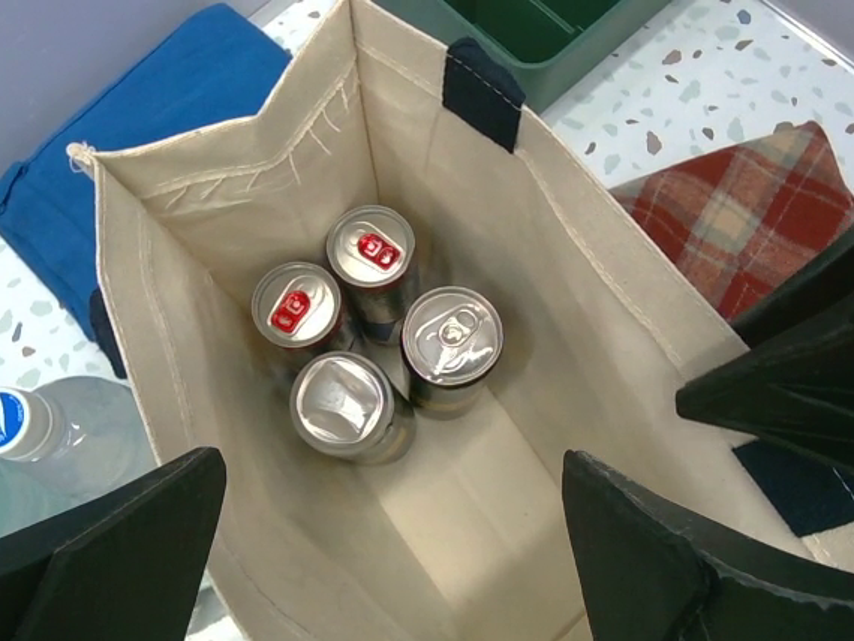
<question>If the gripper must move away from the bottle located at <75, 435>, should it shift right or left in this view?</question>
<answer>right</answer>
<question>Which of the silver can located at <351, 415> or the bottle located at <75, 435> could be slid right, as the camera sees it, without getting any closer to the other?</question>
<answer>the silver can</answer>
